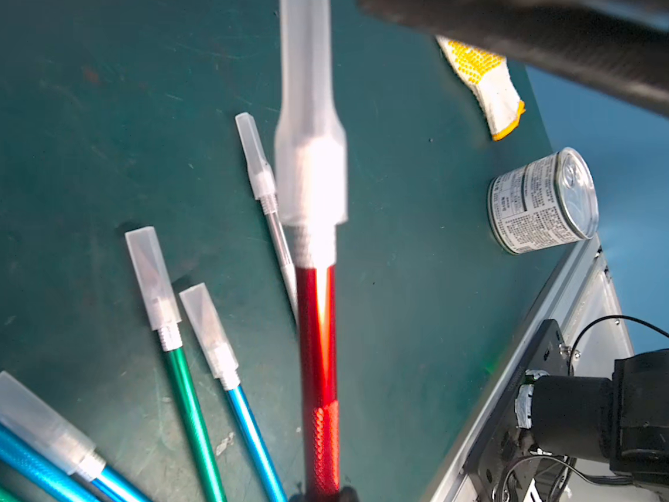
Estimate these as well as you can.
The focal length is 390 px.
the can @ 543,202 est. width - 9.3 centimetres
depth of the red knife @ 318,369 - 7.6 centimetres
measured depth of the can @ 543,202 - 32.4 centimetres
